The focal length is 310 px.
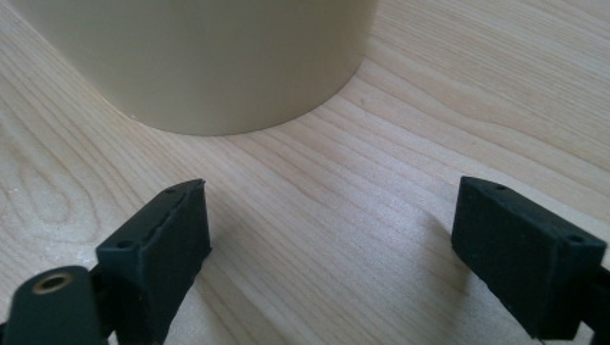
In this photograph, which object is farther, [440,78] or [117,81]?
[440,78]

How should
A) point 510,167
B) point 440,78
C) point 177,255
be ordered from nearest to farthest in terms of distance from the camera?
point 177,255 < point 510,167 < point 440,78

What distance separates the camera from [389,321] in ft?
0.295

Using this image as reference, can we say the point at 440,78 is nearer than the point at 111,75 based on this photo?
No

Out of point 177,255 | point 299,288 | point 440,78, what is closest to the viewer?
point 177,255

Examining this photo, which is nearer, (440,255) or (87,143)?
(440,255)

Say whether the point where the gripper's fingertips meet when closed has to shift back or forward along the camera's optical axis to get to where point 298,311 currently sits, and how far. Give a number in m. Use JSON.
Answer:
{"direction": "back", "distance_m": 0.021}

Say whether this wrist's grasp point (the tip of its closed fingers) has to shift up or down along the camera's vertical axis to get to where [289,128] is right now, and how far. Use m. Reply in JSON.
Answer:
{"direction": "up", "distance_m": 0.024}

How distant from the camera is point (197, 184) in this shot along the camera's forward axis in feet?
0.267

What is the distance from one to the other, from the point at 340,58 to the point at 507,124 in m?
0.072

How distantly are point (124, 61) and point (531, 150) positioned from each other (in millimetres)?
143

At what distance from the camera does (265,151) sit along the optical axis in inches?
4.64

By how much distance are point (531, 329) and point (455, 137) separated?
2.98 inches

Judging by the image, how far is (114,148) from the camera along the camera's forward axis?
0.390 ft

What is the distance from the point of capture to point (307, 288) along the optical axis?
0.309 ft

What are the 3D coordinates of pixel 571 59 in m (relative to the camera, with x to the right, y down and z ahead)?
(0.122, -0.052, 0.142)

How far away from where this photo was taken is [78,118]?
126 millimetres

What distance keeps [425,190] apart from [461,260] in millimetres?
26

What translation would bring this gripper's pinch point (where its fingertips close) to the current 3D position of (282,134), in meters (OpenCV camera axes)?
(-0.017, -0.021, 0.009)

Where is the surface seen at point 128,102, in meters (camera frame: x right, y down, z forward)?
(-0.063, -0.025, 0.112)

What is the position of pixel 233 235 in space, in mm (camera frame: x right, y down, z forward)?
(-23, 21, 102)

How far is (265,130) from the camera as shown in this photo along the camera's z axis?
12.3 centimetres

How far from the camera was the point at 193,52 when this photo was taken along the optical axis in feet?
0.279

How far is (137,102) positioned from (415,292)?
0.111 meters

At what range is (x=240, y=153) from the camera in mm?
118

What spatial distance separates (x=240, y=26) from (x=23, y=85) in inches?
4.65

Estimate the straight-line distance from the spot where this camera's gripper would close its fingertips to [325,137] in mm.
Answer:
22
